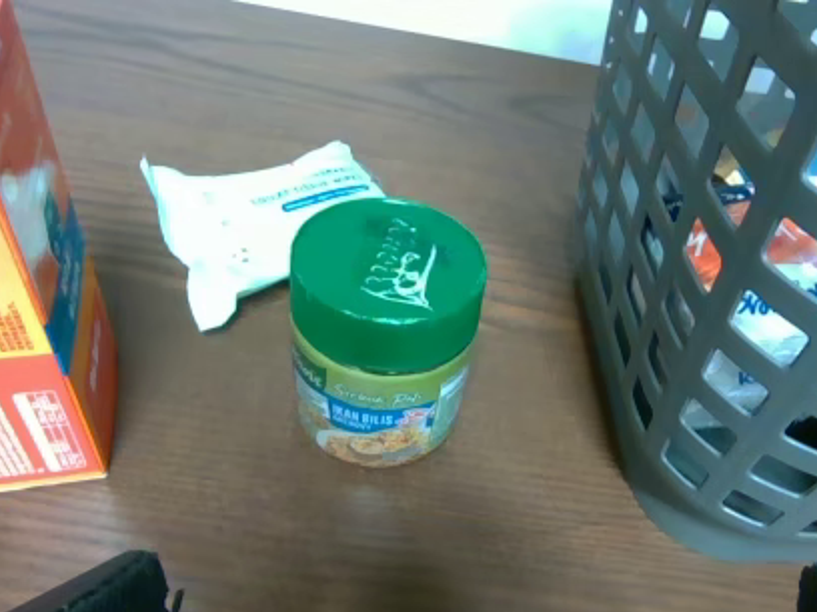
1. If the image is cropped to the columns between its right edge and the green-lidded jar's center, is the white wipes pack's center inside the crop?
no
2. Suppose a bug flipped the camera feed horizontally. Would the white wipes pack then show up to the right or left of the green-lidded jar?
right
